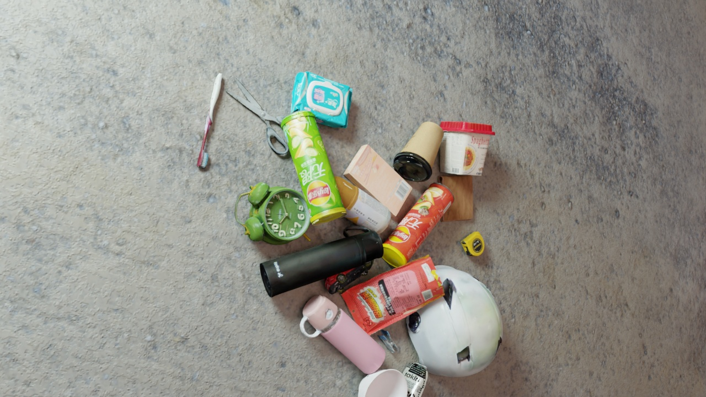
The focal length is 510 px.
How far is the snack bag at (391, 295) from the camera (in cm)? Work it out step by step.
Opposite edges: (351, 315), (437, 275)
True span across the view ≈ 20.4 cm
Apparent span = √((437 - 351)² + (315 - 275)²) = 95 px
Depth = focal length · true span / apparent span = 510 · 20.4 / 95 = 109.5 cm
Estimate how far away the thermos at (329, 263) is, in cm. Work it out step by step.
Opposite edges: (262, 281), (382, 241)
True span across the view ≈ 25.1 cm
Apparent span = √((382 - 262)² + (281 - 241)²) = 126 px
Depth = focal length · true span / apparent span = 510 · 25.1 / 126 = 101.6 cm
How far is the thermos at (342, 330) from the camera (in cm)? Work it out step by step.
Opposite edges: (303, 307), (381, 365)
True span across the view ≈ 19.9 cm
Apparent span = √((381 - 303)² + (365 - 307)²) = 97 px
Depth = focal length · true span / apparent span = 510 · 19.9 / 97 = 104.6 cm
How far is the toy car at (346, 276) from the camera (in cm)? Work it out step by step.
Opposite edges: (324, 284), (372, 266)
True span across the view ≈ 10.7 cm
Apparent span = √((372 - 324)² + (284 - 266)²) = 51 px
Depth = focal length · true span / apparent span = 510 · 10.7 / 51 = 107.0 cm
